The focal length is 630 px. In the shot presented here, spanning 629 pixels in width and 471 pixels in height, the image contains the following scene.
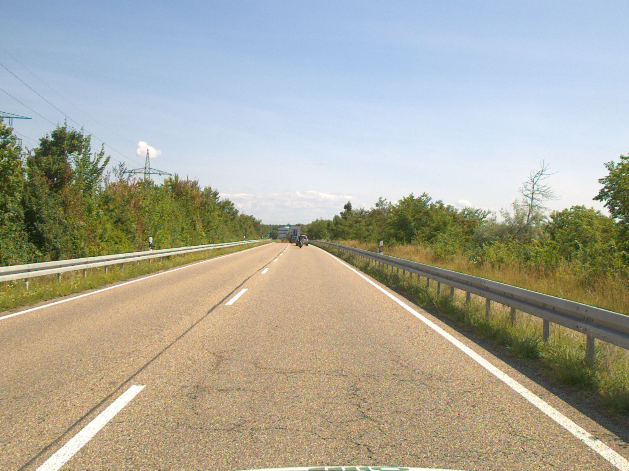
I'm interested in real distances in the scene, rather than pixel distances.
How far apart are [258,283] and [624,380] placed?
14.7m

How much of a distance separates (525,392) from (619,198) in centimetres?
1652

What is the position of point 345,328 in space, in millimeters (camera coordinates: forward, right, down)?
(10346, 502, 1442)

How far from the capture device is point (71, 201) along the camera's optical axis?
2632cm

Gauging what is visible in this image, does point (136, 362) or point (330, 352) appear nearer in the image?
point (136, 362)

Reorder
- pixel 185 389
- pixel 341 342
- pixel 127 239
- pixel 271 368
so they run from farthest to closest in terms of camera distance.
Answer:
pixel 127 239
pixel 341 342
pixel 271 368
pixel 185 389

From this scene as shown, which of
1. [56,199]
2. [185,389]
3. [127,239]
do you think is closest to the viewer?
[185,389]

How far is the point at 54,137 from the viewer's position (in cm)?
2654

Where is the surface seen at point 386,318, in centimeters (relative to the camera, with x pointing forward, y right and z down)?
(1148, 131, 144)

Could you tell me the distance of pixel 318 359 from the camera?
7.85 meters

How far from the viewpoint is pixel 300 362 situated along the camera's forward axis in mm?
7589

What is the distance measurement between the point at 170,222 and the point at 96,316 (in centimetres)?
3542

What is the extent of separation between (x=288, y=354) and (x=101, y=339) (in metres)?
3.07

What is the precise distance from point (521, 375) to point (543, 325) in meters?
2.26

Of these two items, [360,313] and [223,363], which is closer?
[223,363]

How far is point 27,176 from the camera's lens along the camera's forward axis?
24935 millimetres

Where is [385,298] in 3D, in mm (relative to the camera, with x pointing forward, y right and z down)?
(15228, 1709, 1440)

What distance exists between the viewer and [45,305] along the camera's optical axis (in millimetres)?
13642

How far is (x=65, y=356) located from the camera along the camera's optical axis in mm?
7987

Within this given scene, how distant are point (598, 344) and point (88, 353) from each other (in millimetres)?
6172

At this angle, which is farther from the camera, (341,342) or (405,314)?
(405,314)

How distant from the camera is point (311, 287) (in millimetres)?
18335

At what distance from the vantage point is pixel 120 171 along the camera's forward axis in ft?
126
